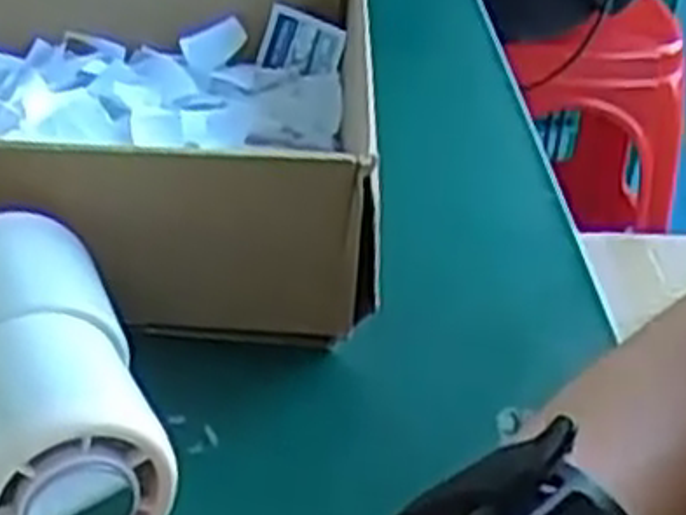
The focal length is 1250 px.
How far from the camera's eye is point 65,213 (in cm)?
40.6

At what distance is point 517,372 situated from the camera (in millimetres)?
449

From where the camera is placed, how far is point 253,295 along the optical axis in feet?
1.400

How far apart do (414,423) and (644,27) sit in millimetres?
1157

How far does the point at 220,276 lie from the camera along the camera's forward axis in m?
0.422

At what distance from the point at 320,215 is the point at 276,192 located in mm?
17

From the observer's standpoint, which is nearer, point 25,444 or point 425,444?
point 25,444

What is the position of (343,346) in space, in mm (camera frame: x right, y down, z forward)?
(0, 31, 435)

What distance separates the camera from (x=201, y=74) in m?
0.560

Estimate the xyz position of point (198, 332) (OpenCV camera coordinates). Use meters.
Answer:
(-0.050, 0.026, 0.433)

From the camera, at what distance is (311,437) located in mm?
407

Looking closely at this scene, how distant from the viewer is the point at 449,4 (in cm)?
70.0

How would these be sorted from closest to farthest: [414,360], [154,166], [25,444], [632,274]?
1. [25,444]
2. [154,166]
3. [414,360]
4. [632,274]

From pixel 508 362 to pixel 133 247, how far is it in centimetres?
13.8

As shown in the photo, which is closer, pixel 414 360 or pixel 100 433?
pixel 100 433

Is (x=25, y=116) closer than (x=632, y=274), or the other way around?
(x=25, y=116)

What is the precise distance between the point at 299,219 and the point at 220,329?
5.2 centimetres

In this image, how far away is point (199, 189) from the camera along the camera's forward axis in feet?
1.319

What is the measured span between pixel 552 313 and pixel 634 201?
1.378 meters

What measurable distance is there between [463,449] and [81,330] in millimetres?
137

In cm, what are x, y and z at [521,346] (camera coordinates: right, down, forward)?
(6.3, 3.2, 45.9)

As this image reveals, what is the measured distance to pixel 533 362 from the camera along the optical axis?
0.455 metres

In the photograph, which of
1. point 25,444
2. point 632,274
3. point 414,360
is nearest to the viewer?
point 25,444
